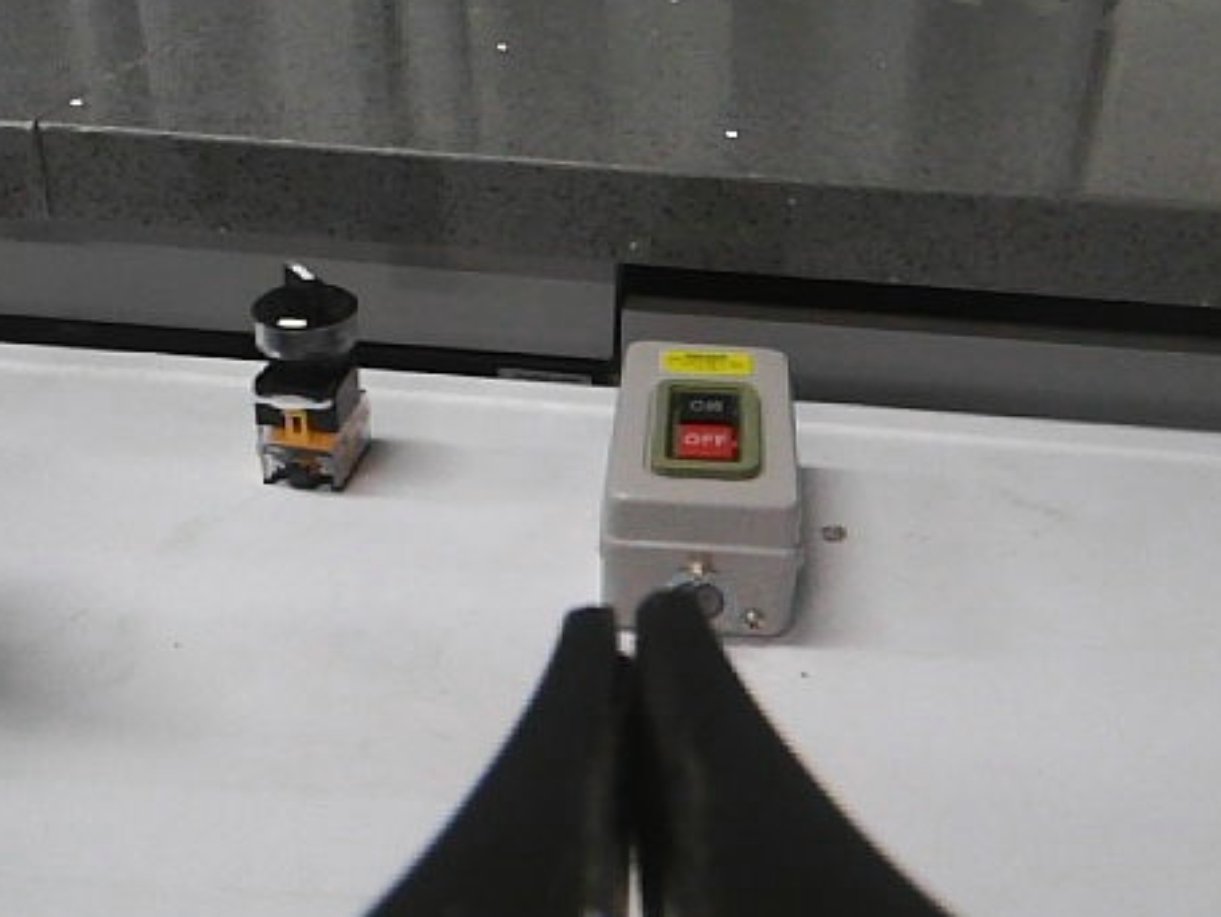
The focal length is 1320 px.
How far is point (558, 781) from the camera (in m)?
0.082
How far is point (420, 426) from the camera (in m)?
0.503
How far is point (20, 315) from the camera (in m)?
0.559
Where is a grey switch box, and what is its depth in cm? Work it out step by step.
Position in the image: (703, 490)
Edges: (607, 481), (800, 494)
Size in pixels = √((800 − 607)² + (494 − 481)²) = 193 px
True size ≈ 5.6 cm
Depth = focal length × true size ÷ size in pixels = 1320 × 5.6 ÷ 193 = 38.3 cm
